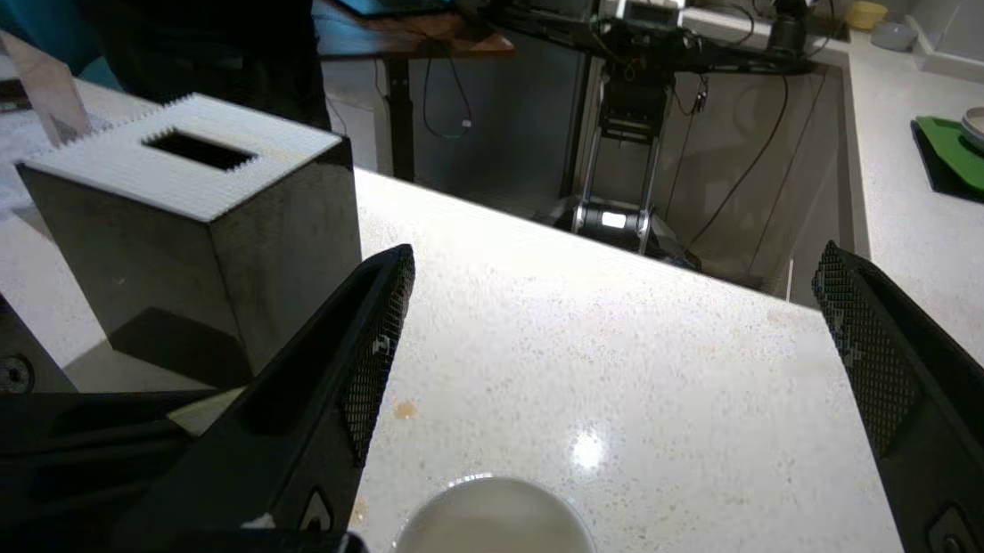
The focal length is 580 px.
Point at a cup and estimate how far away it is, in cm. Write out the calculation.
Location: (494, 539)
Edge pixels: (402, 527), (591, 536)
Span in pixels = sqrt((591 - 402)^2 + (536 - 527)^2) = 189 px
True span ≈ 8.4 cm
Depth = focal length * true span / span in pixels = 580 * 8.4 / 189 = 25.8 cm
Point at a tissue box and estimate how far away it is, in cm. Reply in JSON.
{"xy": [193, 222], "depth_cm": 31.7}
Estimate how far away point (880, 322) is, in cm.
10.4
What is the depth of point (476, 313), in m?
0.507
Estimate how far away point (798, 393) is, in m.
0.474
